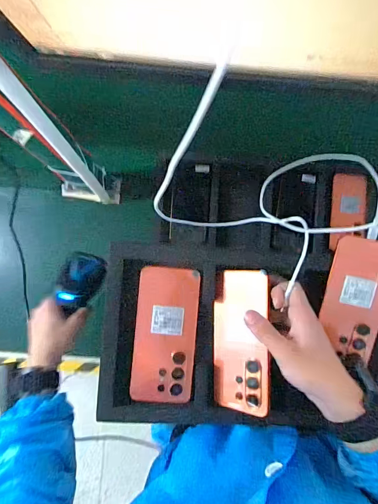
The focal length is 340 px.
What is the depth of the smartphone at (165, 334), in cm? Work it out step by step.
Edges: (171, 267), (159, 403)
Actual size across the line of sight ≈ 17.7 cm
Size in the image = √((171 − 159)² + (403 − 267)²) = 137 px
Distance = focal length × actual size ÷ size in the image = 340 × 17.7 ÷ 137 = 43.9 cm
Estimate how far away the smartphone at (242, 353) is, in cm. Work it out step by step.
Edges: (242, 270), (242, 413)
Actual size across the line of sight ≈ 17.7 cm
Size in the image = 413 − 270 = 143 px
Distance = focal length × actual size ÷ size in the image = 340 × 17.7 ÷ 143 = 42.1 cm
